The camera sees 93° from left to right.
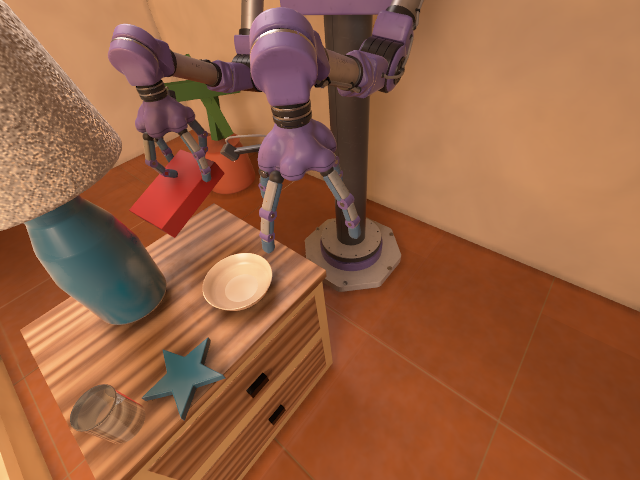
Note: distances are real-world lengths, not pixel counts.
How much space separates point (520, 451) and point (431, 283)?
0.712 meters

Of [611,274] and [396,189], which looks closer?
[611,274]

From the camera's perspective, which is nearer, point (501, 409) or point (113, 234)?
point (113, 234)

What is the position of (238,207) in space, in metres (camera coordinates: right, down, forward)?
(-0.556, -0.222, 2.077)

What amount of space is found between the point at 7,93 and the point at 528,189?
161.1 cm

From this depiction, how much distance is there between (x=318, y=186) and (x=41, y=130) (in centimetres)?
180.5

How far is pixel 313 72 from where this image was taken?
1.301 ft

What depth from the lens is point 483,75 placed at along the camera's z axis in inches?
46.56

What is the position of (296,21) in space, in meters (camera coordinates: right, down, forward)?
(-0.029, -0.267, 0.372)

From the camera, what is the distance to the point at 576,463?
996 mm

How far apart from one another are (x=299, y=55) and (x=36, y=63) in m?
0.372

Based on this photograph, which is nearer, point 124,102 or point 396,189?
point 396,189

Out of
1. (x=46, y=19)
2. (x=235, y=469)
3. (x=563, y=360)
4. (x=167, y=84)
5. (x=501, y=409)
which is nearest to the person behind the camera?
(x=235, y=469)

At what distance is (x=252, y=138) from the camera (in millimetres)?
2480

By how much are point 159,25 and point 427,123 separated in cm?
228.7

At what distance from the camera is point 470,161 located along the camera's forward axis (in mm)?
1421

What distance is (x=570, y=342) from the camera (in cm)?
126.7

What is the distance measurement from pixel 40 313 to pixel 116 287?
1420 millimetres

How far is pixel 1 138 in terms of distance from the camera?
38.7 centimetres

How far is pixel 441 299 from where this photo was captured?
1.457m

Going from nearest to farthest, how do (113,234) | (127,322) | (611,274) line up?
(113,234), (127,322), (611,274)

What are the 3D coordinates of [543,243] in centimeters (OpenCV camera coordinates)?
(105.0, 1.6, 143.0)

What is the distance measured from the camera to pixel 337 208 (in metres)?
1.427
